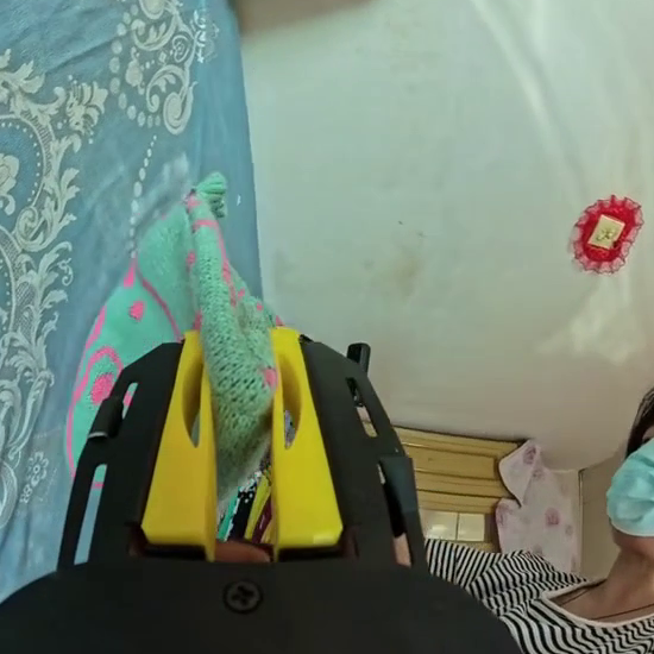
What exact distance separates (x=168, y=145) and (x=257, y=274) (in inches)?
27.37

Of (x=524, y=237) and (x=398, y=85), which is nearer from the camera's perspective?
(x=398, y=85)

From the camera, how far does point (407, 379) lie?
5.671ft

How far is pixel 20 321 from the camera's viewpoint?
8.63 inches

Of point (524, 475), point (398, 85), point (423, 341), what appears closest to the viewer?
point (398, 85)

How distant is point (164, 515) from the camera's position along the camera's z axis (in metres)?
0.057

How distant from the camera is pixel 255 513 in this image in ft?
2.677

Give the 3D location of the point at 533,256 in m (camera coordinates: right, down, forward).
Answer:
(0.693, -0.232, 1.012)

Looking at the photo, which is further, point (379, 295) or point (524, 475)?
point (524, 475)

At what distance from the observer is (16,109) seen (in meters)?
0.162

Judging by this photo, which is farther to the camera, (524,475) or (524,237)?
(524,475)

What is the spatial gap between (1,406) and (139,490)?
0.951 ft

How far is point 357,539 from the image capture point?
0.061 m

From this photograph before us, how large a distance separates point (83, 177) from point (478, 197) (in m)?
0.947

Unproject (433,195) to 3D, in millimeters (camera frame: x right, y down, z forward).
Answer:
(311, -363, 899)

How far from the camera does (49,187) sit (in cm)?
22.7

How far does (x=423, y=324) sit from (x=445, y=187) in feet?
1.989

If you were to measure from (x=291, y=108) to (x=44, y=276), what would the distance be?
0.721m

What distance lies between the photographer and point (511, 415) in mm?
1929

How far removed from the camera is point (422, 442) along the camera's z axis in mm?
2099

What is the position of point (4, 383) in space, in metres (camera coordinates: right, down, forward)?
(-0.287, 0.049, 0.202)

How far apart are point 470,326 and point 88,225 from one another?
1.342m

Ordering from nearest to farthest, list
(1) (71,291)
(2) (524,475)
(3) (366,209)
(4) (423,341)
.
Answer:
(1) (71,291) → (3) (366,209) → (4) (423,341) → (2) (524,475)
